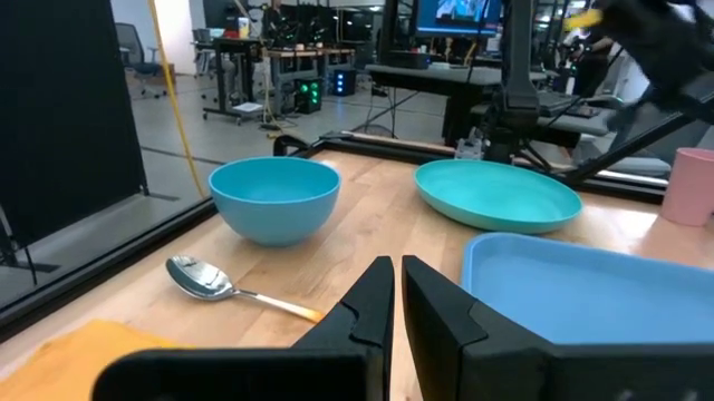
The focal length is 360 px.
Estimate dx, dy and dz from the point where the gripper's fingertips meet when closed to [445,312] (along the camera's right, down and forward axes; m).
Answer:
(0.007, 0.002, -0.039)

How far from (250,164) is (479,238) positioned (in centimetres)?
30.8

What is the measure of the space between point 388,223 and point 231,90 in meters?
4.56

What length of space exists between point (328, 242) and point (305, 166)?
4.32 inches

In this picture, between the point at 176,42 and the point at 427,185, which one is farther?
the point at 176,42

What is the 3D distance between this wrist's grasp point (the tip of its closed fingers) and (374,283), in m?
0.03

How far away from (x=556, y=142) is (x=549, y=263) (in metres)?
0.76

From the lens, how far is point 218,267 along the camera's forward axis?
38.5 cm

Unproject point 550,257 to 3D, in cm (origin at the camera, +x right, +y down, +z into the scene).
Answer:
(23.8, 6.7, 44.9)

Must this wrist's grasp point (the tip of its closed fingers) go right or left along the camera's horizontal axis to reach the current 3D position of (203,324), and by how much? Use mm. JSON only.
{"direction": "left", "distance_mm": 146}

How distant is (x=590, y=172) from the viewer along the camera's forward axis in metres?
0.70

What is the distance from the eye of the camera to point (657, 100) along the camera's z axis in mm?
425

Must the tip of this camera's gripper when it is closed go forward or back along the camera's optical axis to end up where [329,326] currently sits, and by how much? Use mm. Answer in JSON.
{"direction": "back", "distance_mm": 44}

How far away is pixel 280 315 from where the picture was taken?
0.33 m

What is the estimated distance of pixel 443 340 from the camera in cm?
6.8

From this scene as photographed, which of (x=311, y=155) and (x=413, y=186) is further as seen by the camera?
(x=311, y=155)

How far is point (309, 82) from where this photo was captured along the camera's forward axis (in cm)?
432.7

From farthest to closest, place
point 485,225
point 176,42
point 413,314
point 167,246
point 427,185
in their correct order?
point 176,42
point 427,185
point 485,225
point 167,246
point 413,314

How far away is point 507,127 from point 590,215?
0.707 ft

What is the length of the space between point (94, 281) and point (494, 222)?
1.522 ft

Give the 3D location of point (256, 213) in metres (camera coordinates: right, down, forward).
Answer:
(-0.107, 0.009, 0.372)

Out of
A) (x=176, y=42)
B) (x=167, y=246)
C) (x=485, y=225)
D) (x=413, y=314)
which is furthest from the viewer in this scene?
(x=176, y=42)

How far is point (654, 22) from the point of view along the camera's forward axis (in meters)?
0.40

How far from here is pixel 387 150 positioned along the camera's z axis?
81.6 cm

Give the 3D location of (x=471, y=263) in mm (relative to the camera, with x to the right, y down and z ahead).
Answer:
(124, 66, 401)

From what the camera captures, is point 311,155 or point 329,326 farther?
point 311,155

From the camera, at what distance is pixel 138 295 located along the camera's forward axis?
33.6 cm
